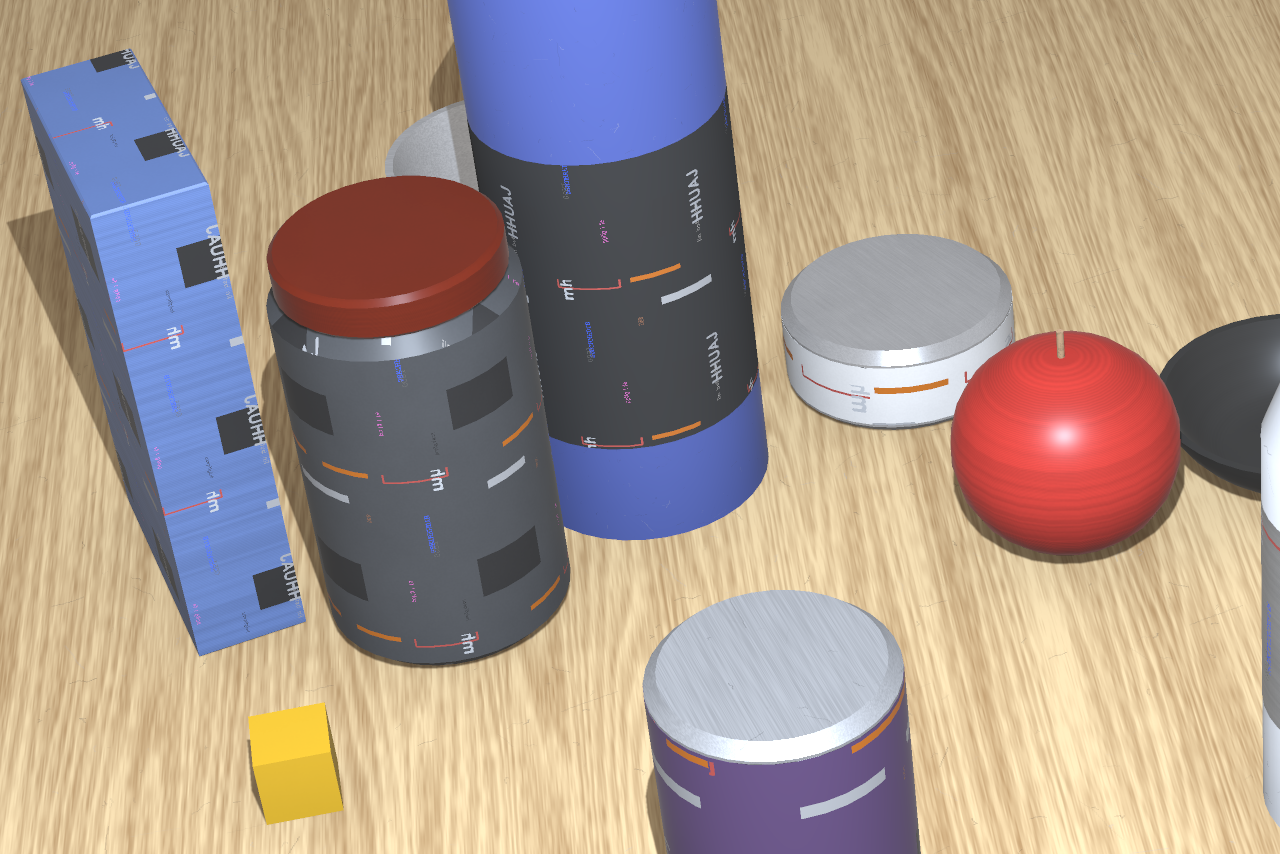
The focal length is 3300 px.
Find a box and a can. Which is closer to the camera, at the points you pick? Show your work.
Box: pixel (166, 347), depth ≈ 106.9 cm
Can: pixel (894, 328), depth ≈ 119.1 cm
Comparison: 106.9 < 119.1
Closer: box
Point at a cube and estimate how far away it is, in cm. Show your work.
Position in the image: (295, 763)
Edge pixels: (285, 710), (305, 817)
Size in pixels = √((305 − 285)² + (817 − 710)²) = 109 px
Actual size ≈ 3.5 cm
Distance from the camera = focal length × actual size / size in pixels = 3300 × 3.5 / 109 = 106.0 cm
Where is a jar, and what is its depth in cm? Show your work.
Position in the image: (418, 418)
Edge pixels: (372, 179), (468, 661)
Size in pixels = √((468 − 372)² + (661 − 179)²) = 491 px
Actual size ≈ 16.5 cm
Distance from the camera = focal length × actual size / size in pixels = 3300 × 16.5 / 491 = 110.9 cm
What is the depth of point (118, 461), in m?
1.207
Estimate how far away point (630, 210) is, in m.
1.086
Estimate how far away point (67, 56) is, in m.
1.508
